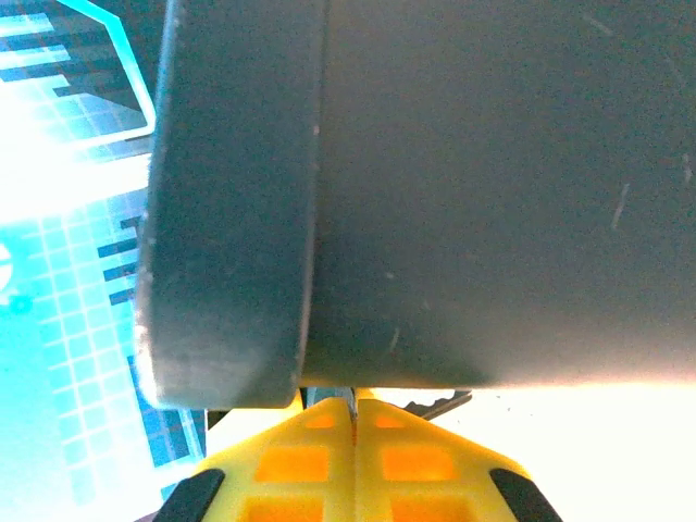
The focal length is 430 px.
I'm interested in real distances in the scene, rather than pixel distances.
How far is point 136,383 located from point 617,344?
72.4 cm

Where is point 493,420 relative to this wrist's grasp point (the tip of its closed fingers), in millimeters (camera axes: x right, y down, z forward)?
(73, 46, 126)

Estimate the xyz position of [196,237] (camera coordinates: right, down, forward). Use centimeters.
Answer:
(-1.9, -0.3, 5.3)

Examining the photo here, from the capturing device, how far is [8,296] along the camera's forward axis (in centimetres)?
66.7

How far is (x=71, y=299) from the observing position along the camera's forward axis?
2.236 ft

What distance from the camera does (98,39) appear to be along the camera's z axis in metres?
0.52

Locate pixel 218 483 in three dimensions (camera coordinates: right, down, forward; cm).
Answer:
(-1.9, 3.1, 6.0)

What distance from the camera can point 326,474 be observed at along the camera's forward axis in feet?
0.21

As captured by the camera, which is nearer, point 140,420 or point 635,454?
point 635,454

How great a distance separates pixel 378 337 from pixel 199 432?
681 mm

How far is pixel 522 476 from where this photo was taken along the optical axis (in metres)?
0.06

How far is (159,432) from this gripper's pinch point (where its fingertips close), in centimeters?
66.0

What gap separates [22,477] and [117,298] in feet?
0.91

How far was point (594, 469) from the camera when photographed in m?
0.16

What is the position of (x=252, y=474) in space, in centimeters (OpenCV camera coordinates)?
(-1.4, 3.1, 6.3)

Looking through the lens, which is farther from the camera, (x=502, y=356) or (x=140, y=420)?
(x=140, y=420)

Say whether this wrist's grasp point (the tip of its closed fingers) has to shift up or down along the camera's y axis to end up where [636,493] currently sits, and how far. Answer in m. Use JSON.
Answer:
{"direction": "down", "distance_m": 0.041}

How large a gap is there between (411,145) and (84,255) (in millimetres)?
790

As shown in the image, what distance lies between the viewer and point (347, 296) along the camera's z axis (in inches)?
2.30

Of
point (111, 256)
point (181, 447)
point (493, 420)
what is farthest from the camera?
point (111, 256)

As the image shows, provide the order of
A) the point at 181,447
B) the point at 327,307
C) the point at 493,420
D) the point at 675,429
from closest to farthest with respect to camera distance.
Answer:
the point at 327,307, the point at 675,429, the point at 493,420, the point at 181,447

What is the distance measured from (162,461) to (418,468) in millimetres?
687

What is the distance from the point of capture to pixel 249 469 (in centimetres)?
6.4

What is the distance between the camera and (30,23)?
47.7 cm

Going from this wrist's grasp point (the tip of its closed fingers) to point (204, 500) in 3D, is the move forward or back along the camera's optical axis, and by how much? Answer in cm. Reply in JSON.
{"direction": "back", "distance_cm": 3.6}

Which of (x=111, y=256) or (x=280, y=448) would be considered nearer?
(x=280, y=448)
